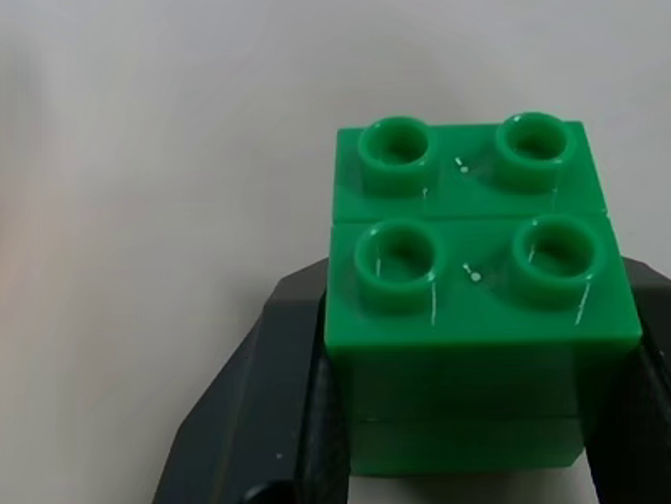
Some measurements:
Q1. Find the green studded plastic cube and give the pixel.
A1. (473, 286)

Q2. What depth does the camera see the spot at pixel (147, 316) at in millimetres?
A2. 113 mm

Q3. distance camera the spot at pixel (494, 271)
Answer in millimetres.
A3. 72 mm

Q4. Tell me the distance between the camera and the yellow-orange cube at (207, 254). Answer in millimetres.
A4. Yellow-orange cube not found

